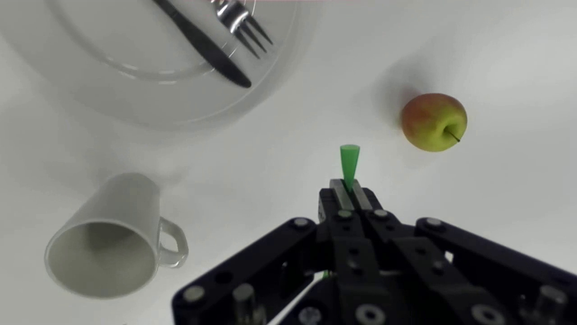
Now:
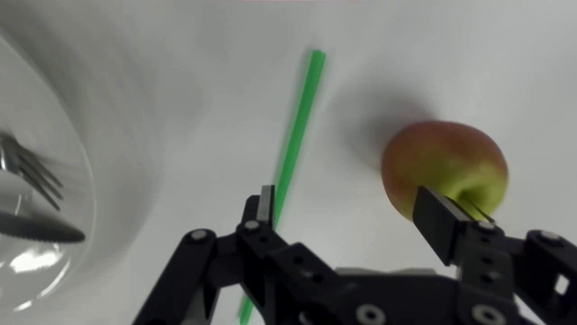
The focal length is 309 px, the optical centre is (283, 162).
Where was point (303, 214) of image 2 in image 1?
[350, 135]
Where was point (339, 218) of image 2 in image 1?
[366, 147]
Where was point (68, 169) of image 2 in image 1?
[271, 42]
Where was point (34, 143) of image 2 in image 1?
[262, 20]
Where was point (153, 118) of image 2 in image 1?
[310, 38]
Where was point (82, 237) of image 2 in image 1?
[249, 85]
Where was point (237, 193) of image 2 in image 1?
[324, 105]
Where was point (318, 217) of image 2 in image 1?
[356, 141]
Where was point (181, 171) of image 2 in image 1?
[305, 76]
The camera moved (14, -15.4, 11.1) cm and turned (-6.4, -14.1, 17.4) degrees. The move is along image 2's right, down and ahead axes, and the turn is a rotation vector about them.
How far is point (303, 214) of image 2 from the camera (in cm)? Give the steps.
Match in image 1: (350, 135)
Lens distortion: small
Without the rotation = (350, 135) rotated by (6.4, 14.1, -17.4) degrees = (419, 63)
Parallax in y = 63 − 214 = -151 px
Pixels from centre = 63 − 162 = -99 px
Depth = (focal length × move down − pixels from centre × move ahead) / parallax = (309 × (-15.4) − (-99) × 11.1) / (-151) = (-4758.6 − (-1098.9)) / (-151) = -3659.7 / (-151) = 24.2 cm
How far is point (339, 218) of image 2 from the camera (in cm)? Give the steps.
Match in image 1: (366, 147)
Lens distortion: small
Without the rotation = (366, 147) rotated by (6.4, 14.1, -17.4) degrees = (441, 69)
Parallax in y = 69 − 218 = -149 px
Pixels from centre = 69 − 162 = -93 px
Depth = (focal length × move down − pixels from centre × move ahead) / parallax = (309 × (-15.4) − (-93) × 11.1) / (-149) = (-4758.6 − (-1032.3)) / (-149) = -3726.3 / (-149) = 25.0 cm
